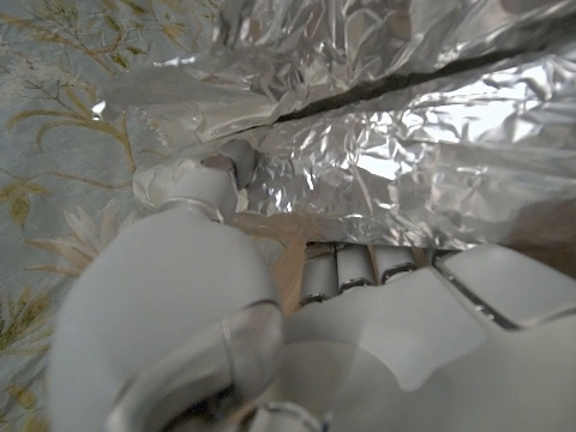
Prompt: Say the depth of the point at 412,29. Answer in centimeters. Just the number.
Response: 8.0

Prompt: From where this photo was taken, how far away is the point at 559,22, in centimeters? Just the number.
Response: 5.9

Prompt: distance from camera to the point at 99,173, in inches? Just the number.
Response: 17.0

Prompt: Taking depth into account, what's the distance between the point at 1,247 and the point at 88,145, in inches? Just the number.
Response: 6.4

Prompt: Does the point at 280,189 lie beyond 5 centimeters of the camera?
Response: Yes.

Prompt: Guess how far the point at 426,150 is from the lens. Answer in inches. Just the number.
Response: 3.1

